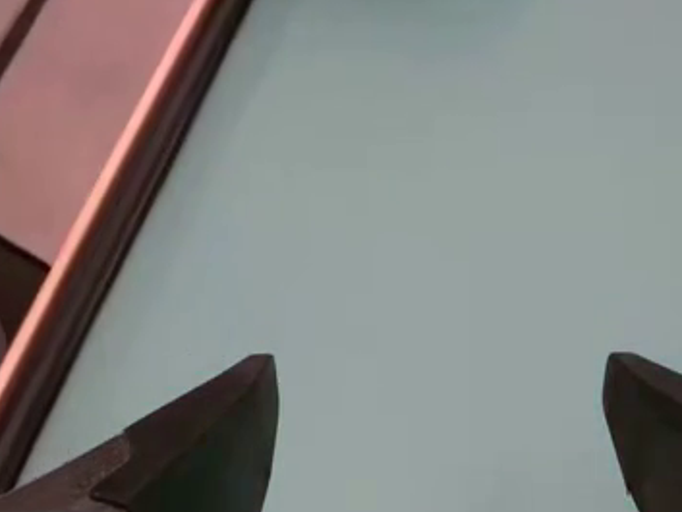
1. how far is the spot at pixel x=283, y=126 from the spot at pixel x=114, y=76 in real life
approx 1256 mm
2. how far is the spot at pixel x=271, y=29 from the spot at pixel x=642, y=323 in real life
approx 299 mm
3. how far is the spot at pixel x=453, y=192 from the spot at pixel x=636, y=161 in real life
approx 95 mm
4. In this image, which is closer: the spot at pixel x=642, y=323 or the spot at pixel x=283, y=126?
The closer one is the spot at pixel x=642, y=323.
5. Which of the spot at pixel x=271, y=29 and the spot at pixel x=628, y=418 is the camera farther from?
The farther one is the spot at pixel x=271, y=29.
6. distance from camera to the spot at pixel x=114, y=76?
Close to 1496 mm.
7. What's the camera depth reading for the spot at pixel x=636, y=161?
I'd say 312 mm.
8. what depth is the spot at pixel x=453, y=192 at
Looks like 334 mm.
